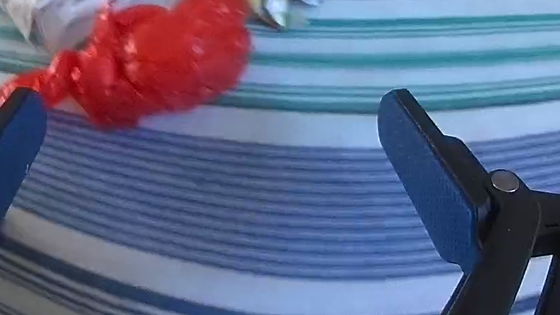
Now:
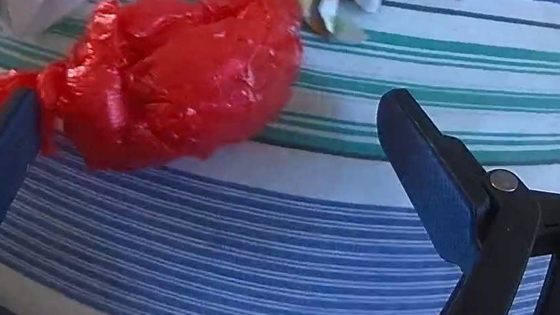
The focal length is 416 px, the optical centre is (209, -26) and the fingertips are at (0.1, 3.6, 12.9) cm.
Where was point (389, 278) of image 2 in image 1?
[339, 205]
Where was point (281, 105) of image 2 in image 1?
[238, 78]
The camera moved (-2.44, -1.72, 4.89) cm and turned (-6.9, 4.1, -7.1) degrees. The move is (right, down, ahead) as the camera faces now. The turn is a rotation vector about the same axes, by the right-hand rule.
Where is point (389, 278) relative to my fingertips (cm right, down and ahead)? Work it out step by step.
In image 1: (339, 205)
Lens distortion: too large to triangulate
Depth by eye ≈ 8.6 cm
Right of the camera ≈ 5.1 cm
Down from the camera ≈ 8.6 cm
From the fingertips = (right, down, depth) − fingertips = (5.1, 8.6, 8.6) − (0.1, 3.6, 12.9) = (5.0, 5.0, -4.3) cm
Between the fingers? no
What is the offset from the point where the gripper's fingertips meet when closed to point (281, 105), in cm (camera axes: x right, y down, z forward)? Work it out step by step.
In image 1: (238, 78)
Lens distortion: small
Without the rotation = (238, 78) rotated by (6.9, -4.1, 7.1) degrees = (198, 27)
Shift in x = 198 − 281 = -83 px
Pixels from centre = 198 − 209 = -11 px
Depth = (focal length × move right − pixels from centre × move ahead) / shift = (416 × (-2.44) − (-11) × 4.89) / (-83) = (-1015.04 − (-53.79)) / (-83) = -961.25 / (-83) = 11.6 cm
Right of the camera ≈ 2.1 cm
Down from the camera ≈ 3.8 cm
From the fingertips = (right, down, depth) − fingertips = (2.1, 3.8, 11.6) − (0.1, 3.6, 12.9) = (2.0, 0.2, -1.3) cm
Between the fingers? yes
